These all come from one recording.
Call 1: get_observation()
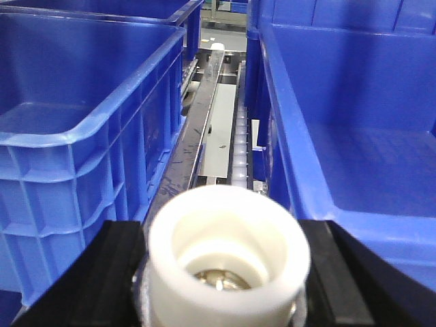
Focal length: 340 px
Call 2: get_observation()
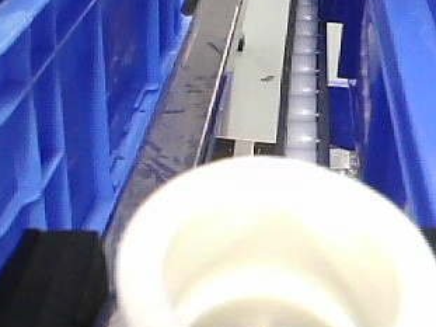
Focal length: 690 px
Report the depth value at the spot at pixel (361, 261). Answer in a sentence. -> It's 9.3 cm away.
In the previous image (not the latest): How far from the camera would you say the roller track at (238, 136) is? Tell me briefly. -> 54.0 cm, roughly.
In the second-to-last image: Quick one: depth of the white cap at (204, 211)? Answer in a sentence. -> It's 9.6 cm away.
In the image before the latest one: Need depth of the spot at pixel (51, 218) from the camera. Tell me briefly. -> Depth: 24.9 cm.
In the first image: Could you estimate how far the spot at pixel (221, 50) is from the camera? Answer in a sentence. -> Its depth is about 100.4 cm.
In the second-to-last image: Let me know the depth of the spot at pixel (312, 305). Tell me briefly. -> Roughly 8.2 cm from the viewpoint.
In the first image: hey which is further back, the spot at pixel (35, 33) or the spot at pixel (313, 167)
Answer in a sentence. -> The more distant is the spot at pixel (35, 33).
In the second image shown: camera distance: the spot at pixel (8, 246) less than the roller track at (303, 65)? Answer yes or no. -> Yes.
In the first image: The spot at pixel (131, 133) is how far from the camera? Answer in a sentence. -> It's roughly 32.6 cm from the lens.
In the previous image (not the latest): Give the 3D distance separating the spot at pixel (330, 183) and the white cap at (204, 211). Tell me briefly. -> 42.3 cm or so.
